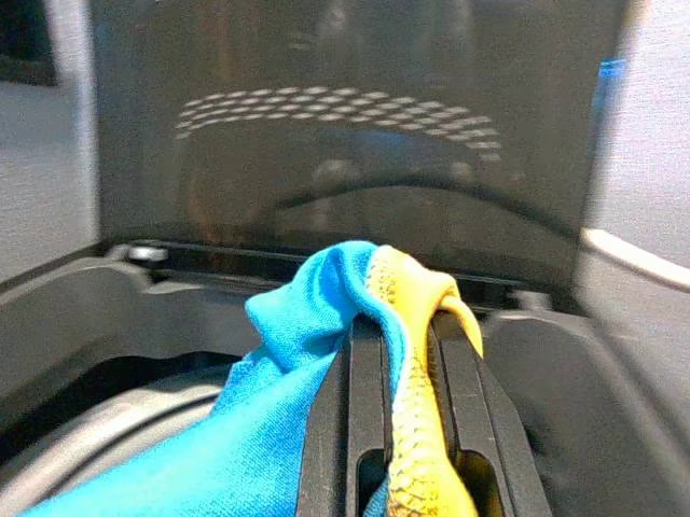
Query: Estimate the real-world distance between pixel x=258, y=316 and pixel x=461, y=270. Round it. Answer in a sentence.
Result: Measured in 3D, the distance from pixel x=258, y=316 to pixel x=461, y=270 is 26 cm.
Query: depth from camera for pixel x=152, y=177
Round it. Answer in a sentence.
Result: The camera sees pixel x=152, y=177 at a depth of 37 cm.
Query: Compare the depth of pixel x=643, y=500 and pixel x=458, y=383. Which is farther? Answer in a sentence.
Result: Of the pair pixel x=643, y=500 and pixel x=458, y=383, the one farther out is pixel x=643, y=500.
